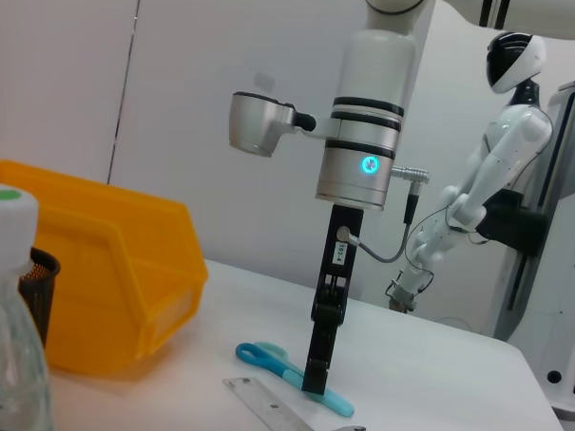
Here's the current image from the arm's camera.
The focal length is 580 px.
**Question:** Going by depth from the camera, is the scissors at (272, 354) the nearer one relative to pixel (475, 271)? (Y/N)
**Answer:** Y.

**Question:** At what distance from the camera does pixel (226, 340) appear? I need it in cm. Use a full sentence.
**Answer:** Seen from the camera, pixel (226, 340) lies at a depth of 55.1 centimeters.

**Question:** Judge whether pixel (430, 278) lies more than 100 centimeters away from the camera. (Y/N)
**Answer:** Y.

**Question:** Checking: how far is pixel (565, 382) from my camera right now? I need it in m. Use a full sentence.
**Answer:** The z-distance from the camera to pixel (565, 382) is 1.812 meters.

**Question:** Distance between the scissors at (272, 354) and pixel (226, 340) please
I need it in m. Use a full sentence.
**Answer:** The 3D distance between the scissors at (272, 354) and pixel (226, 340) comes to 0.056 meters.

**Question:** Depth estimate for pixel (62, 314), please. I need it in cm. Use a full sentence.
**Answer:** From where the picture was taken, pixel (62, 314) is about 41.8 centimeters away.

